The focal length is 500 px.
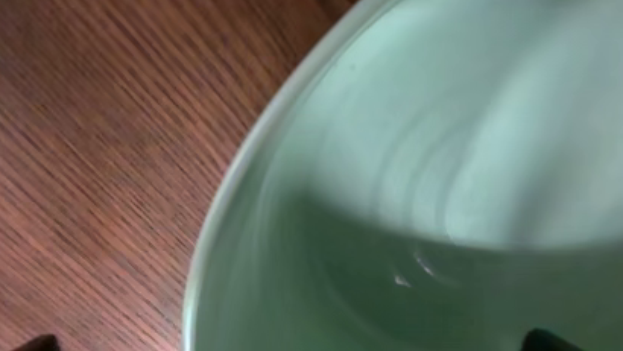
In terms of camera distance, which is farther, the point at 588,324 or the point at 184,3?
the point at 588,324

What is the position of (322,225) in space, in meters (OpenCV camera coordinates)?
(0.002, 0.011, 0.105)

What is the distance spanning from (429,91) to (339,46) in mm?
20

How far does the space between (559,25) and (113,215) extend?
9.5 cm

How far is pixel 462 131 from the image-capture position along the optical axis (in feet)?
0.325

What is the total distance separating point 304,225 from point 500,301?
2.00 inches

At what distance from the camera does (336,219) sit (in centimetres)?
10.5

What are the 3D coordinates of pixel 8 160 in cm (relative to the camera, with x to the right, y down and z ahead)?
(-6.0, -0.3, 9.6)

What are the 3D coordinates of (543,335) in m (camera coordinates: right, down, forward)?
(0.042, 0.029, 0.090)

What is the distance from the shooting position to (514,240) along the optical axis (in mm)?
110

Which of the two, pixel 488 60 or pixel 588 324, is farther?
pixel 588 324

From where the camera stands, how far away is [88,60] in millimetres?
90

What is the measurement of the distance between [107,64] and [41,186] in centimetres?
3.0

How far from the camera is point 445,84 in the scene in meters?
0.095

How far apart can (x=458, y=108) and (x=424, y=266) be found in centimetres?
3.6

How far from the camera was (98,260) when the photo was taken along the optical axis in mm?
107

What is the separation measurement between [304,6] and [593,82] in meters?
0.058

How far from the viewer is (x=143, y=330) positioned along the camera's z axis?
4.53 inches

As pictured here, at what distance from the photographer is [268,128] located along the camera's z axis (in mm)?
95

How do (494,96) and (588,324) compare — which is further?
(588,324)

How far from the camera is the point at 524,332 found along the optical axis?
0.119m
